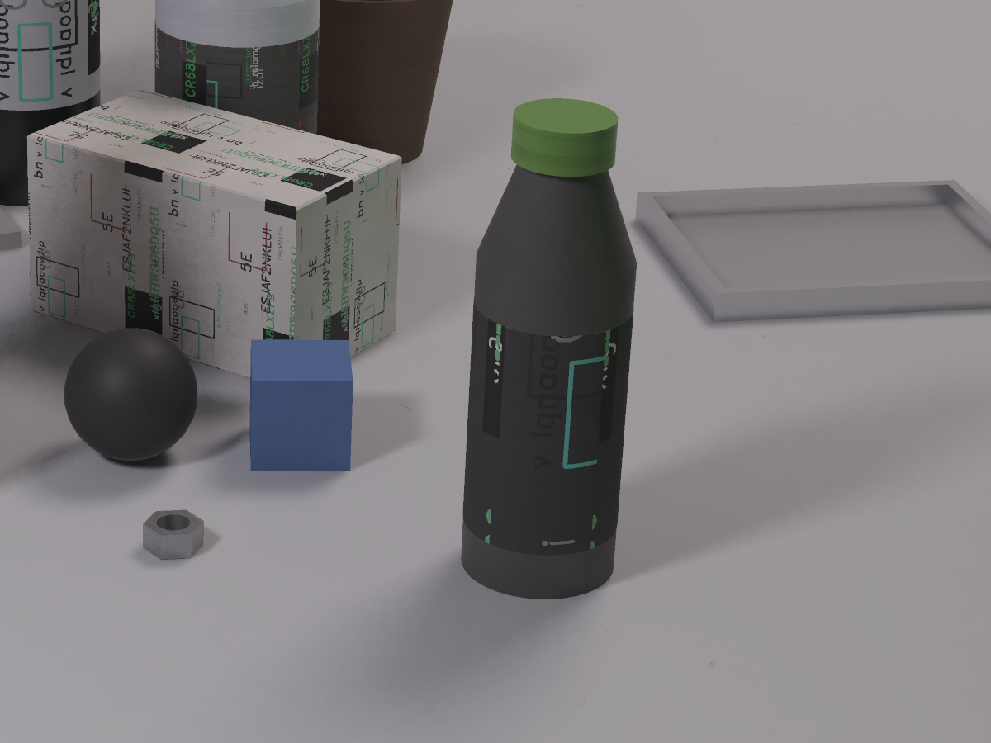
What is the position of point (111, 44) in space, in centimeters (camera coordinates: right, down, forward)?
(-17.8, -15.1, 129.5)

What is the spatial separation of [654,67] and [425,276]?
0.285 metres

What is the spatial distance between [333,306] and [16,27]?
19.9cm

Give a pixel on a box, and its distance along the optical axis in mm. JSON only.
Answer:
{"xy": [211, 229], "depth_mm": 953}

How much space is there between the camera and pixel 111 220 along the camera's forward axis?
0.976 metres

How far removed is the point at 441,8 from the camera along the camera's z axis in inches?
44.96

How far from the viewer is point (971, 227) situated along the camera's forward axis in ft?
3.692

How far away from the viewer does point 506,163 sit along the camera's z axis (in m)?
1.177

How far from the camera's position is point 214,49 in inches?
40.18

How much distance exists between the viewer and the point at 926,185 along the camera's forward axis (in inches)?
45.04

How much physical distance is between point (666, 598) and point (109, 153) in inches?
10.55

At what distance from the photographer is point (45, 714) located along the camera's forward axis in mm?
763

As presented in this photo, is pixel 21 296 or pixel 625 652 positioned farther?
pixel 21 296

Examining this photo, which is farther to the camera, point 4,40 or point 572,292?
point 4,40

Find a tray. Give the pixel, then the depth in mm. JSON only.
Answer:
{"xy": [824, 248], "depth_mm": 1097}

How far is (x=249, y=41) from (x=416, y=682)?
0.319 m

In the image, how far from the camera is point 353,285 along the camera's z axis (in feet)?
3.200

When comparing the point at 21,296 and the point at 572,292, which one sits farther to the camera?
the point at 21,296

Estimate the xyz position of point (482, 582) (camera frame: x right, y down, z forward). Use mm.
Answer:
(-4, 64, 841)
